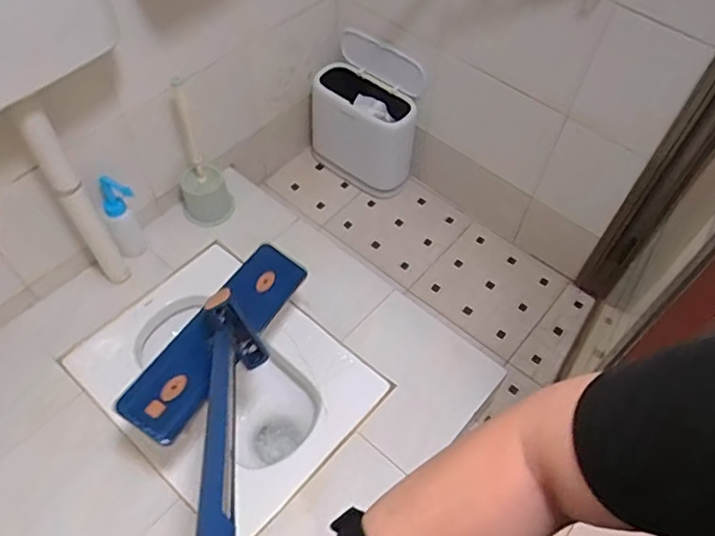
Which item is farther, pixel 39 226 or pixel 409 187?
pixel 409 187

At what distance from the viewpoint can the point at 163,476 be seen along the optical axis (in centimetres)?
105.3

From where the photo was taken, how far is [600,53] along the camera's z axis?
3.930ft

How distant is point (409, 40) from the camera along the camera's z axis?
141.7 centimetres

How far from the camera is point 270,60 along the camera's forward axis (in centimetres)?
147.1

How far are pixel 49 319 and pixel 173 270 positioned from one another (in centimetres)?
27.2

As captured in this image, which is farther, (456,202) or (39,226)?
(456,202)

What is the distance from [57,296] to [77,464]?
1.275 ft

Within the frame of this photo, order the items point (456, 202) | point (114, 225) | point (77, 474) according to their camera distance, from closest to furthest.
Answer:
point (77, 474), point (114, 225), point (456, 202)

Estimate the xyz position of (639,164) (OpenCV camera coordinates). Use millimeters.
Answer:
(585, -215, 1204)

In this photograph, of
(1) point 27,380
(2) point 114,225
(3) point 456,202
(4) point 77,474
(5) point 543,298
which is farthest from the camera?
(3) point 456,202

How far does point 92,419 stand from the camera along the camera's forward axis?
1.101 meters

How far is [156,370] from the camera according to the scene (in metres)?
0.935

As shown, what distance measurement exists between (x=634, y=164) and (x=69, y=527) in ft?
4.198

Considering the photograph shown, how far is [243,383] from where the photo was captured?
125.5cm

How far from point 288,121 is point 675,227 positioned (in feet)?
3.341

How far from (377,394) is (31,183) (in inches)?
30.18

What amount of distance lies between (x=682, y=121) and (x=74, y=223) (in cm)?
113.9

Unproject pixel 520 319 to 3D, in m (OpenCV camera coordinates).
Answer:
(0.403, 0.126, 1.434)

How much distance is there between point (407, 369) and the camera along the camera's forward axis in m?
1.180

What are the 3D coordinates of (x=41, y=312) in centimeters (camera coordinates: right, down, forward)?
(-67.1, 9.4, 123.4)

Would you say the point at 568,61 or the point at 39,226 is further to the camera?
the point at 568,61

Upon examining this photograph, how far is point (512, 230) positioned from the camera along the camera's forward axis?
5.068 ft
